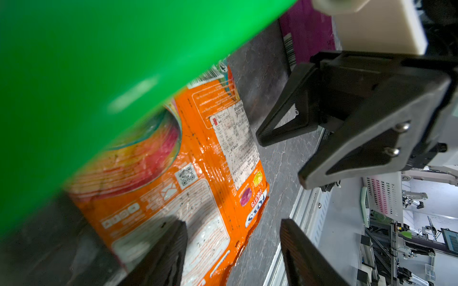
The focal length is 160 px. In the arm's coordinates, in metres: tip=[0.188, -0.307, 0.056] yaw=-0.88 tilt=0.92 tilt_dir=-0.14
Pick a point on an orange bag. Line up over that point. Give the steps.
Orange bag: at (182, 169)
Spot straight below the gripper: (231, 229)
Gap right in the picture ~ -0.018 m
Gap up in the picture ~ 0.033 m
Picture right, in the arm's axes = (cos(yaw), sin(yaw)) = (cos(-0.88), sin(-0.88)) = (0.637, -0.771)
Picture up, in the arm's axes = (-sin(yaw), cos(yaw)) = (0.771, 0.637)
Move = gap right * picture right + gap up * picture up = -0.018 * (0.637, -0.771) + 0.033 * (0.771, 0.637) = (0.014, 0.035) m
Goal = tip + move = (0.188, -0.307) + (0.014, 0.035) = (0.202, -0.272) m
Length of the move = sqrt(0.014**2 + 0.035**2) = 0.038 m
Lined up before moving (within 0.02 m)? 0.038 >= 0.02, so no
